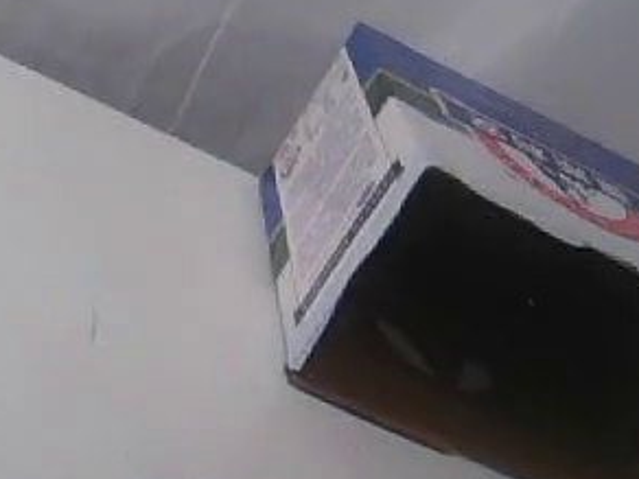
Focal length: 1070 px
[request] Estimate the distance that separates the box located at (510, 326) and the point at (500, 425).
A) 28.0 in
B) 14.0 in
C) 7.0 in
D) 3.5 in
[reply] D) 3.5 in
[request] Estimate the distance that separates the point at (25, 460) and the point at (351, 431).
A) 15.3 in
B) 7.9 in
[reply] B) 7.9 in
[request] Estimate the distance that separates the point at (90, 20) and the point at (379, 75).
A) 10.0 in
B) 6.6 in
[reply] A) 10.0 in
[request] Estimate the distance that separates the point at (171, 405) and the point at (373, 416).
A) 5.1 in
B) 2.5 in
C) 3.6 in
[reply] A) 5.1 in
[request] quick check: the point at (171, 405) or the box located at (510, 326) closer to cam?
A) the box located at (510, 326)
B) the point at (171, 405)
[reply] B) the point at (171, 405)
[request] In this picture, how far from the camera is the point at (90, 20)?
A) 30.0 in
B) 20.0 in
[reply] A) 30.0 in
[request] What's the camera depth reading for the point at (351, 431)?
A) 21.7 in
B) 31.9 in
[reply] A) 21.7 in
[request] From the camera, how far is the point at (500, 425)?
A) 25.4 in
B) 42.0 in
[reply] A) 25.4 in
